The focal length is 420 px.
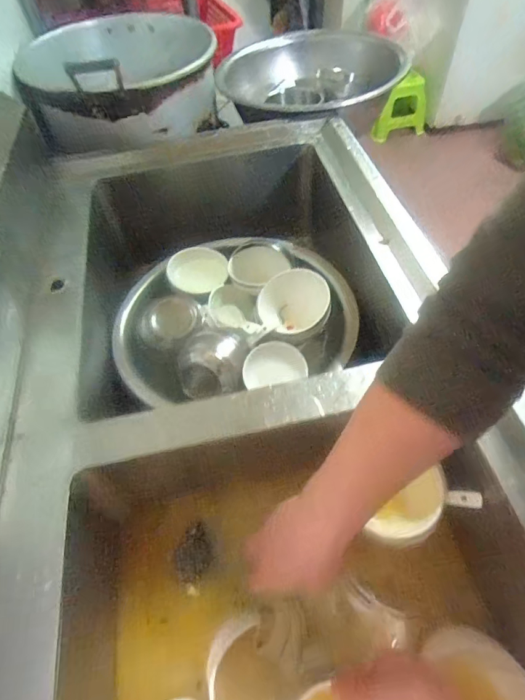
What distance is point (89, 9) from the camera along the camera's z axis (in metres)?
1.149

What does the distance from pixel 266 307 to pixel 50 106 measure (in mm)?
579

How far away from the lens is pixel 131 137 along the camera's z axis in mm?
842

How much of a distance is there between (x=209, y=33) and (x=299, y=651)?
4.089ft

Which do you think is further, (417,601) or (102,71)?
(102,71)

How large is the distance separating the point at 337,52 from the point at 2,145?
0.784m

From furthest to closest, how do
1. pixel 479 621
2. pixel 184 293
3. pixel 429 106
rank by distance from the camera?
pixel 429 106 > pixel 184 293 > pixel 479 621

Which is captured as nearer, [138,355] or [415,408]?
[415,408]

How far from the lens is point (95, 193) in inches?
30.70

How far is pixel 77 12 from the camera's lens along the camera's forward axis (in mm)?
1161

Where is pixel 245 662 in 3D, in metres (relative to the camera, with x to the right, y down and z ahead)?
(-0.018, 0.332, 0.448)

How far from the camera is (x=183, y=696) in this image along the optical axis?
45.1 cm

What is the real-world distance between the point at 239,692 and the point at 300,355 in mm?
400

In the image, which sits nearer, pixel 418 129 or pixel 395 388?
pixel 395 388

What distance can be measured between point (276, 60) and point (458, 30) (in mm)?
1771

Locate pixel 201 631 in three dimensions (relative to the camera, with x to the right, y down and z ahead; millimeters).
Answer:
(-70, 327, 488)

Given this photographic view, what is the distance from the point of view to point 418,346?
35.2 centimetres

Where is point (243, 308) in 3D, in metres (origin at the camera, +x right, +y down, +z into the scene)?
(-0.034, -0.072, 0.734)

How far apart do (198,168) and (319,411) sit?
22.11 inches

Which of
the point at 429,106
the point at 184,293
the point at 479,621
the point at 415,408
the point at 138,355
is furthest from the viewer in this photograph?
the point at 429,106

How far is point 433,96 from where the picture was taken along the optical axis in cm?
231.0

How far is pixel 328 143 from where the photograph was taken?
793mm

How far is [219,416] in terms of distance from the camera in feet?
1.492
